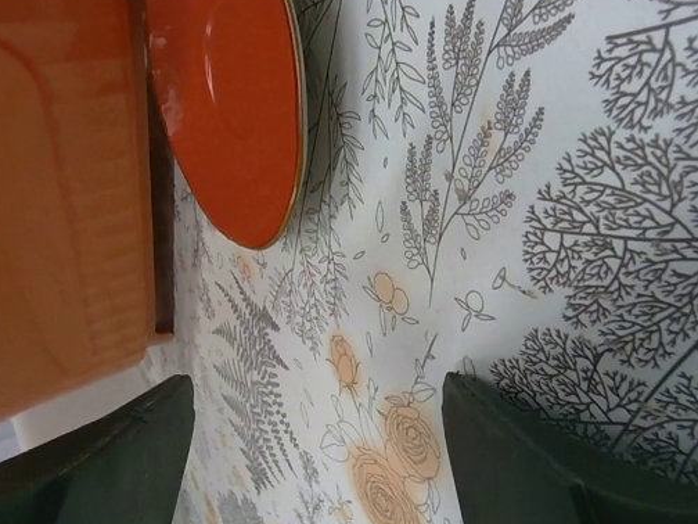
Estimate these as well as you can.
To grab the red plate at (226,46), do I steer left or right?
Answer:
Left.
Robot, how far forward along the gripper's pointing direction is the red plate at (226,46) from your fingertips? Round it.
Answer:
About 11 cm.
